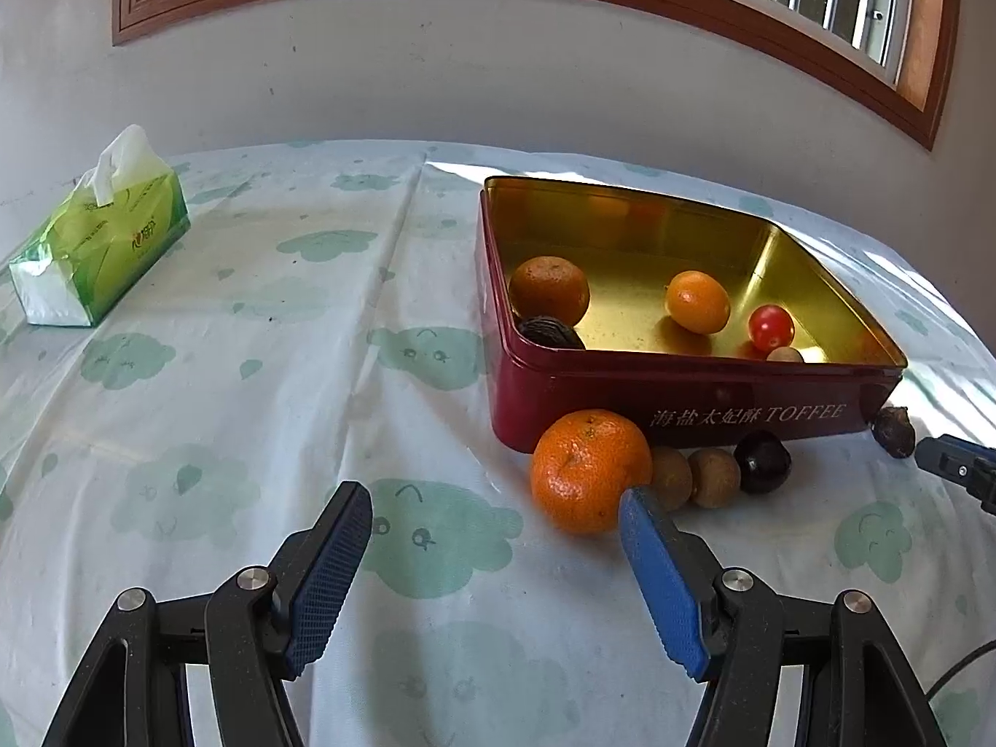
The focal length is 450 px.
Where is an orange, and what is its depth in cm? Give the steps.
Pixel: (590, 455)
Endpoints: (550, 518), (626, 419)
Apparent size = sqrt((626 - 550)**2 + (518 - 419)**2) = 125 px
Physical size ~ 4.0 cm
Distance from the camera = focal length * physical size / apparent size = 450 * 4.0 / 125 = 14.4 cm
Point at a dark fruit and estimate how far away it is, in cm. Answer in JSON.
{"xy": [764, 461], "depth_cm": 15.6}
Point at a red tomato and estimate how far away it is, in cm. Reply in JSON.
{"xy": [772, 326], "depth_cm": 22.6}
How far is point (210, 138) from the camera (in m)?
0.55
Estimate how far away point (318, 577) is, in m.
0.08
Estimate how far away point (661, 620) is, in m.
0.08
